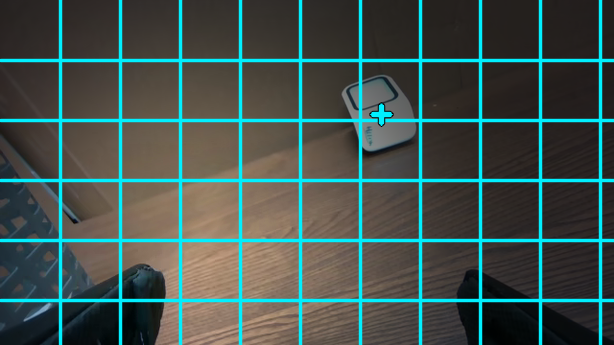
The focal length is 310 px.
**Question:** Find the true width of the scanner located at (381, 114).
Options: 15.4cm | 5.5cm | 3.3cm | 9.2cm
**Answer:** 9.2cm

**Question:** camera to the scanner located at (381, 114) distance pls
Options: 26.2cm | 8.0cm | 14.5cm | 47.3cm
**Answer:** 47.3cm

